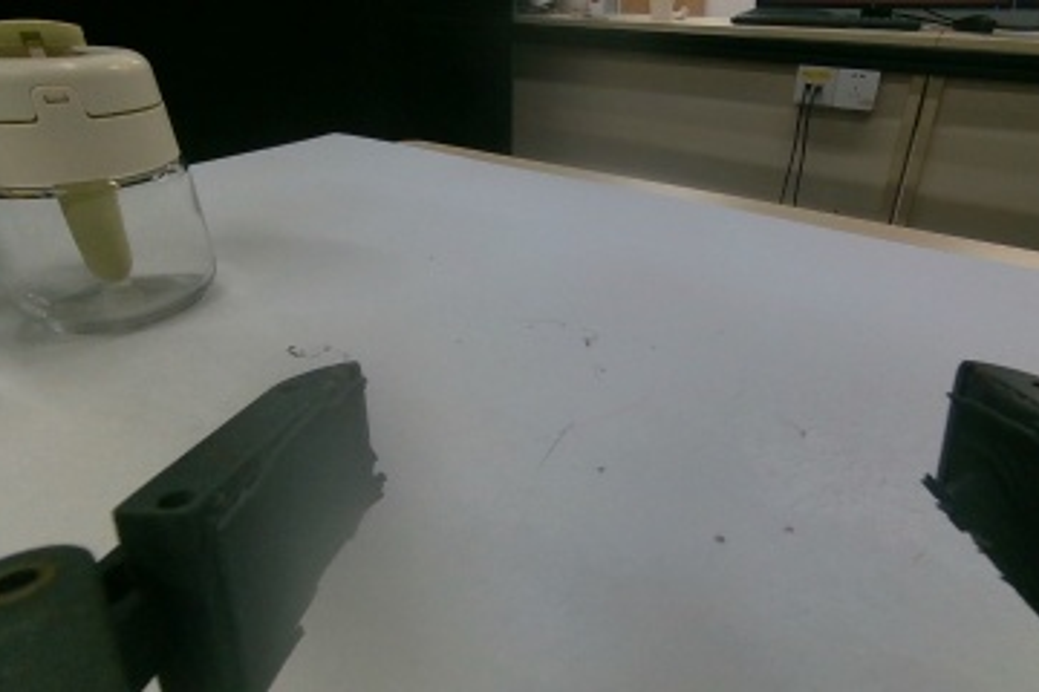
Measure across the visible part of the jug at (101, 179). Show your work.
Real size ≈ 12.2 cm
Edge pixels: (101, 47), (101, 330)
Size in the image = 330 − 47 = 283 px
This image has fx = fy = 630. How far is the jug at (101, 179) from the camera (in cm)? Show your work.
Distance = focal length × real size ÷ size in the image = 630 × 12.2 ÷ 283 = 27.2 cm
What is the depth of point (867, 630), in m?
0.160
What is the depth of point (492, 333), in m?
0.295
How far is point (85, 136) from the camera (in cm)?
25.5
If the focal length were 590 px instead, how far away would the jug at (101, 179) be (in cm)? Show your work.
Distance = focal length × real size ÷ size in the image = 590 × 12.2 ÷ 283 = 25.4 cm
